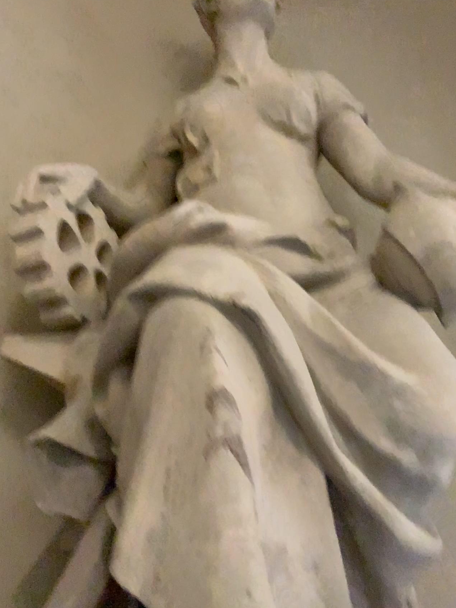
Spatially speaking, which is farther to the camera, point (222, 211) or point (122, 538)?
point (222, 211)

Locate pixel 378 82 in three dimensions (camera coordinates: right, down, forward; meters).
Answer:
(0.81, -1.20, 3.13)

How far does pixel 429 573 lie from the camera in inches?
86.8

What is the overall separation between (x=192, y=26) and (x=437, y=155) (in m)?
1.52

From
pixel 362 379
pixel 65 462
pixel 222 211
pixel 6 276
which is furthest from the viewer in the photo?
pixel 6 276

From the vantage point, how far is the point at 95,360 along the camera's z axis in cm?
140

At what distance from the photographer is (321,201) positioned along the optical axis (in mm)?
2150

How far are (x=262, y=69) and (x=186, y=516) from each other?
6.39ft

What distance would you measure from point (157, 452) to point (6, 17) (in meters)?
2.41

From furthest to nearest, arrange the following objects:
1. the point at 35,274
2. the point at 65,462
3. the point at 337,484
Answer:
the point at 35,274 → the point at 65,462 → the point at 337,484

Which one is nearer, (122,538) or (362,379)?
(122,538)

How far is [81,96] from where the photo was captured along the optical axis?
2768mm

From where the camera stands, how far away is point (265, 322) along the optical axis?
1124 millimetres

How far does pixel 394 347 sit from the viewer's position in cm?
138

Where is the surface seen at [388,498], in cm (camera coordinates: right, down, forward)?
(39, 47, 139)

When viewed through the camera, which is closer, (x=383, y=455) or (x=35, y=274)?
(x=383, y=455)

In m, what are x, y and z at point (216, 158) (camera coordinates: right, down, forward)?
(-0.04, -0.54, 2.15)

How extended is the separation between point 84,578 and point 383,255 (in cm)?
114

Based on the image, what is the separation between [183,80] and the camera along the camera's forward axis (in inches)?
121

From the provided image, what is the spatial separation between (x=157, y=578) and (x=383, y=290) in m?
1.04

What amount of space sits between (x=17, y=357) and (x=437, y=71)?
2561 mm

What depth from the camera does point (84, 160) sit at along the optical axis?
8.74 feet

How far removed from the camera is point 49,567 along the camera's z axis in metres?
2.08
